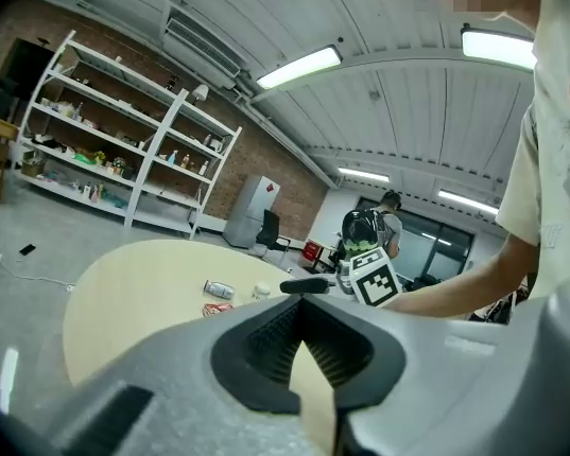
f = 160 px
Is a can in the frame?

Yep.

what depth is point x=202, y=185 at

Looks like 282 cm.

